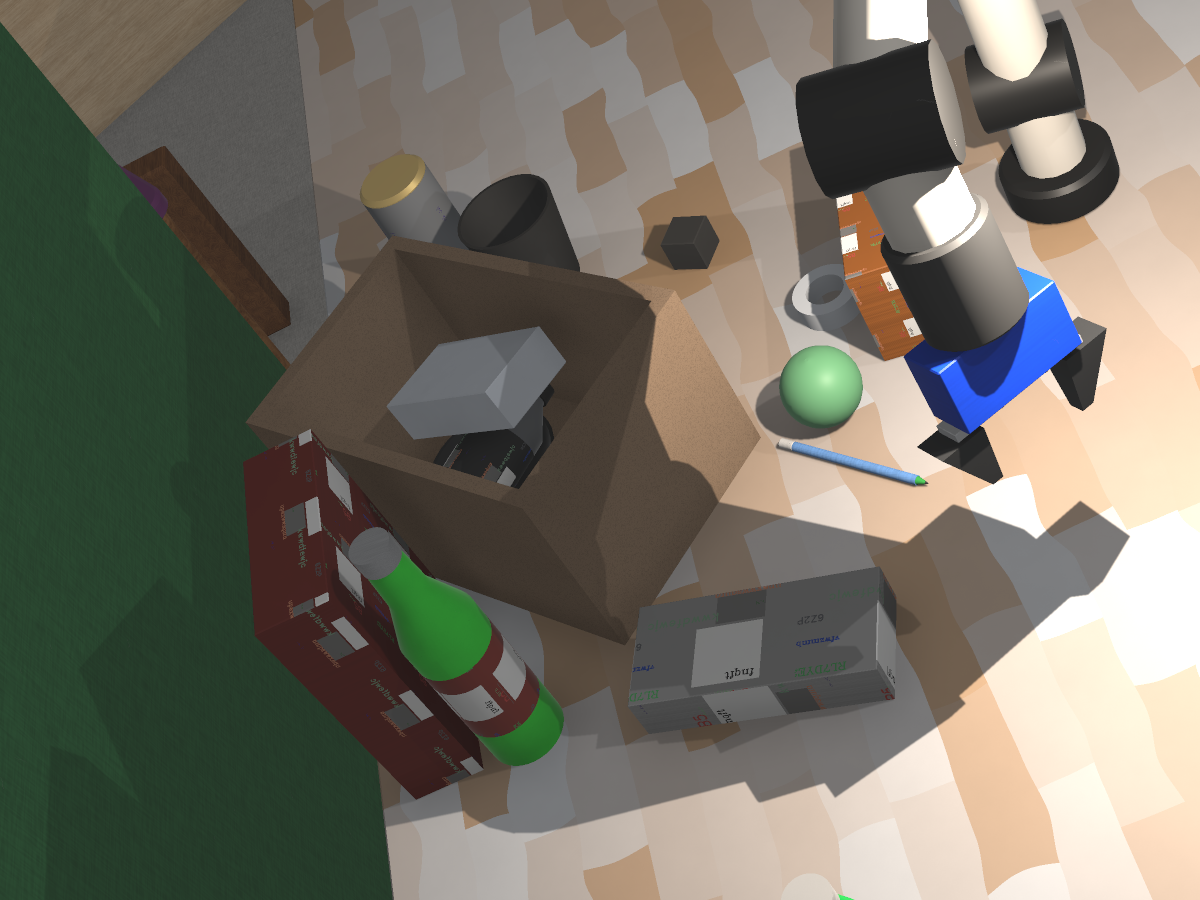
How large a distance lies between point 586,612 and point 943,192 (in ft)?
1.607

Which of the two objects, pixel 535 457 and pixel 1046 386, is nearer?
pixel 1046 386

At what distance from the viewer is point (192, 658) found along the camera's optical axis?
6.683 ft

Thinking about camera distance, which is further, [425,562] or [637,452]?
[425,562]

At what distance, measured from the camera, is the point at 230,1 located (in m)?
3.923

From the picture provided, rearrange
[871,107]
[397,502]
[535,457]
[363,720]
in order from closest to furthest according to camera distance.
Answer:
[871,107], [363,720], [397,502], [535,457]

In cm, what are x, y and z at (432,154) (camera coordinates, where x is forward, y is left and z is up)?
(192.4, 16.8, 29.6)

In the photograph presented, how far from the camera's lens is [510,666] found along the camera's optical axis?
1.328 meters

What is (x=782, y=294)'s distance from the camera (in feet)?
5.163

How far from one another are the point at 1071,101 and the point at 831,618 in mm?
430

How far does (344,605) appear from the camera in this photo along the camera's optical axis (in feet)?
4.157

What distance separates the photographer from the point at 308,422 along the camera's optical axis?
1517 mm

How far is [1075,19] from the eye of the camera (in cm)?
163.3

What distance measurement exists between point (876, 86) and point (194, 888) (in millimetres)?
1150

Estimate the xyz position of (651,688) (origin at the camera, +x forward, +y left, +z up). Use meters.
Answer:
(1.322, -0.035, -0.164)

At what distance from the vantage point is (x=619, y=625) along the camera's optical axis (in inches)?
55.07

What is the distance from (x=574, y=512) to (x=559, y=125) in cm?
63.6

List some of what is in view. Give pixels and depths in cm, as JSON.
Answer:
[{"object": "pen", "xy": [851, 462], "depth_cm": 141.7}, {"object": "ball", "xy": [821, 386], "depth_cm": 141.3}]
